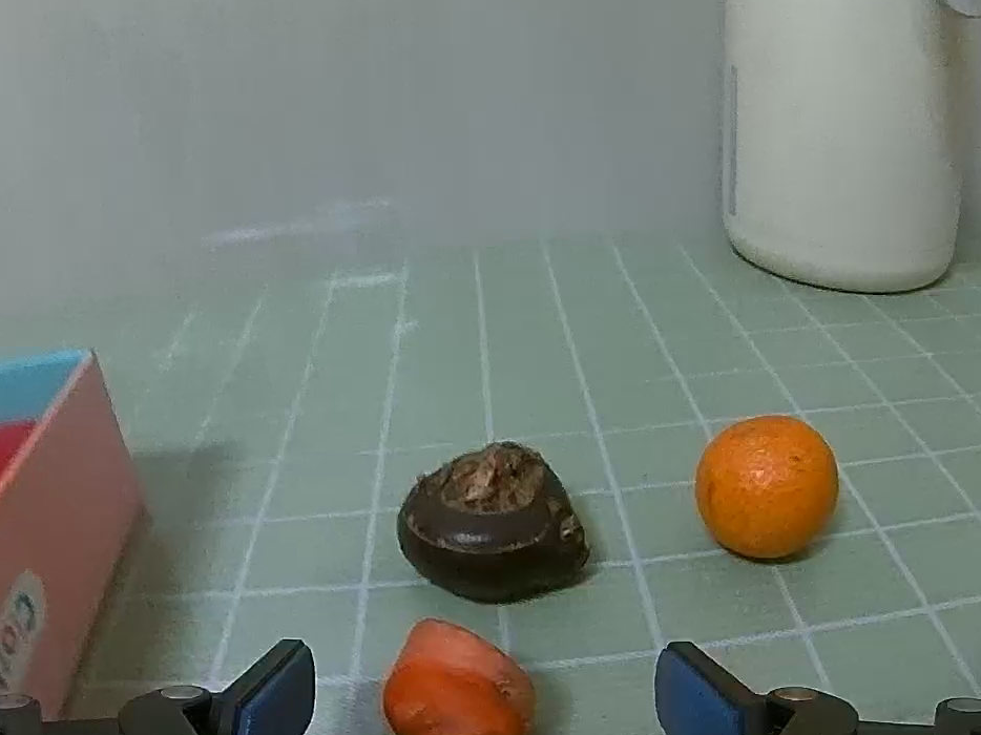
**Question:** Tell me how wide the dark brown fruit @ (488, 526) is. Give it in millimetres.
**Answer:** Approximately 43 millimetres.

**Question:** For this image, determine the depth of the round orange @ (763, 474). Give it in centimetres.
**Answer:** I'd estimate 18.3 centimetres.

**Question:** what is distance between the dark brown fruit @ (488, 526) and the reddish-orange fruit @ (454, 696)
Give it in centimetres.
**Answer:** 5.4 centimetres or so.

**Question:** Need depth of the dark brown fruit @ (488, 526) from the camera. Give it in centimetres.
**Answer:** It's roughly 18.8 centimetres from the lens.

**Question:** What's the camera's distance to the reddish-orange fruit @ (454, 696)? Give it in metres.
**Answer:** Looks like 0.144 metres.

